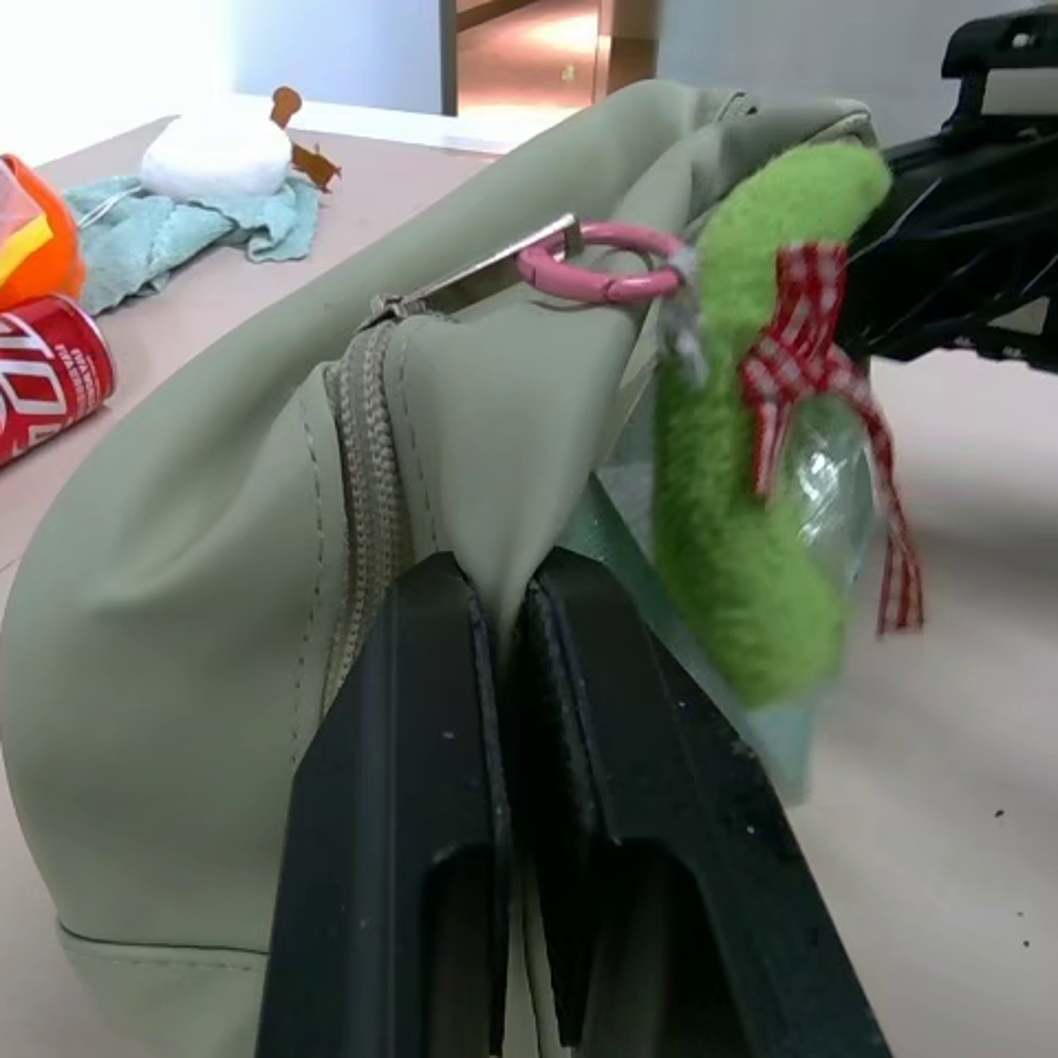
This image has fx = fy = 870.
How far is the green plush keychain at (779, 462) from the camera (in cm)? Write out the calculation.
Physical span ≈ 7.1 cm
Edges: (757, 174), (797, 695)
Apparent span = √((797 − 757)² + (695 − 174)²) = 523 px
Distance from the camera = focal length × physical span ÷ apparent span = 870 × 7.1 ÷ 523 = 11.8 cm
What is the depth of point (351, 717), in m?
0.067
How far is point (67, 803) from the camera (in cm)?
11.1
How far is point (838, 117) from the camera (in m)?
0.155
